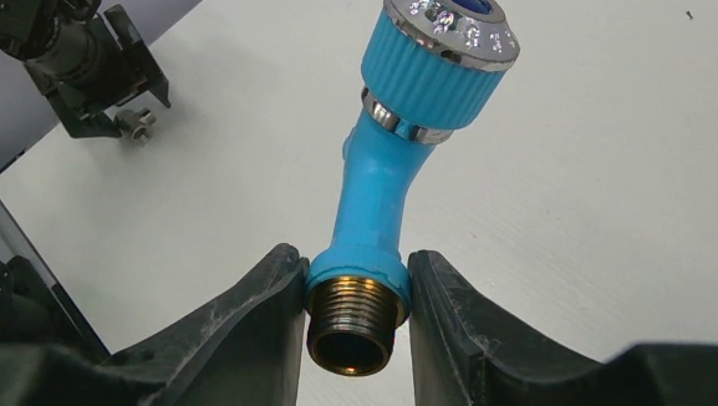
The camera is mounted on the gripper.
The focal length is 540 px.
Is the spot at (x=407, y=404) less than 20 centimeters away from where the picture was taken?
no
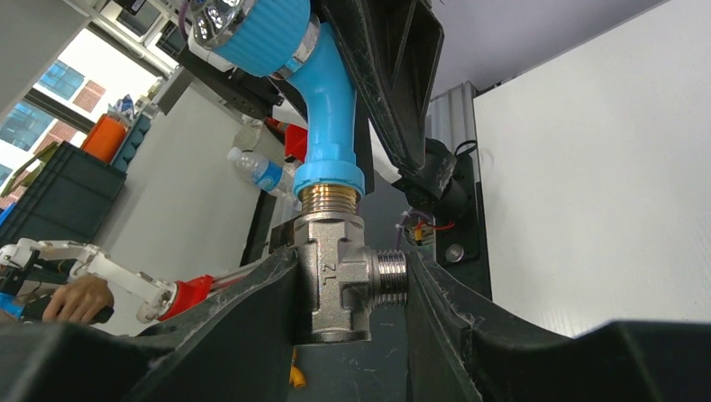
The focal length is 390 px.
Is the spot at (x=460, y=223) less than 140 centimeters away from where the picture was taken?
yes
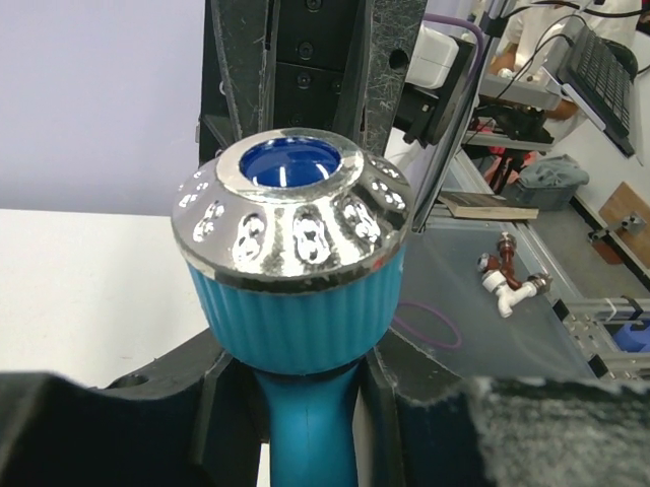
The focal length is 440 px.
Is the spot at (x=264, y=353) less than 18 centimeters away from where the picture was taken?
yes
